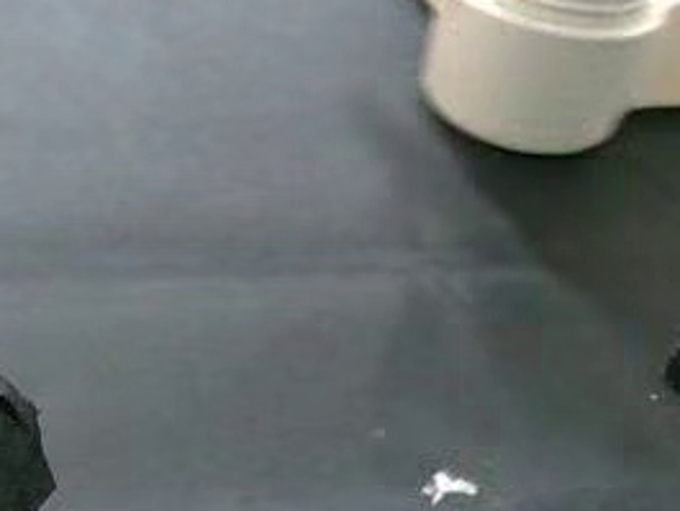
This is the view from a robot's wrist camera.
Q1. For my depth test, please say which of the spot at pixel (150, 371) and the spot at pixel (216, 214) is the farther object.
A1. The spot at pixel (216, 214)

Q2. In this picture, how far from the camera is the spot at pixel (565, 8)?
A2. 26.1 cm

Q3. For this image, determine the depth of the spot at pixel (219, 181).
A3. 25.4 cm

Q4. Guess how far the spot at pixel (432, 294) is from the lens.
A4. 23.4 cm

